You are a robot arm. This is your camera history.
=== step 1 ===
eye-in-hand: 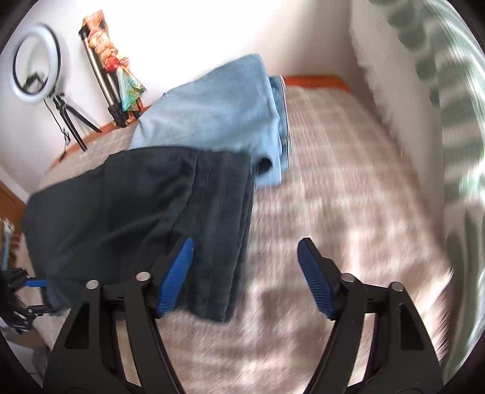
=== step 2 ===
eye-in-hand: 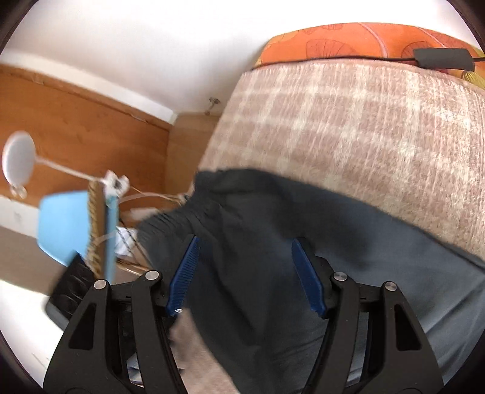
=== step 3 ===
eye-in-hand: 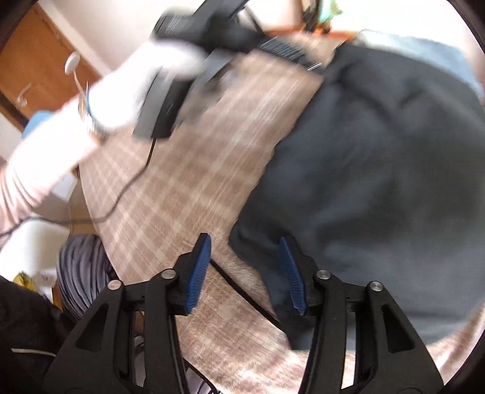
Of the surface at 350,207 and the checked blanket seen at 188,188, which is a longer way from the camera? The checked blanket seen at 188,188 is the more distant one.
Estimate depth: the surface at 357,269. Close to 107 mm.
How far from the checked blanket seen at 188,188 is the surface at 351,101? Straight line: 207 mm.
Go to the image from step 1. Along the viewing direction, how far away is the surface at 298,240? That's 161 mm.
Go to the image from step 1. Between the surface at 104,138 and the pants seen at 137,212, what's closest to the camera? The pants seen at 137,212 is in front.
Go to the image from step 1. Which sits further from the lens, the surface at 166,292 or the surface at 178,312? The surface at 178,312, it's more distant.
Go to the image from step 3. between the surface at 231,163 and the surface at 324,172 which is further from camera I think the surface at 231,163.
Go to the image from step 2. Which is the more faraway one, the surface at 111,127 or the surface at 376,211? Probably the surface at 111,127.
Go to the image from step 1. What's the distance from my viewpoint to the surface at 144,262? It's 159 mm away.
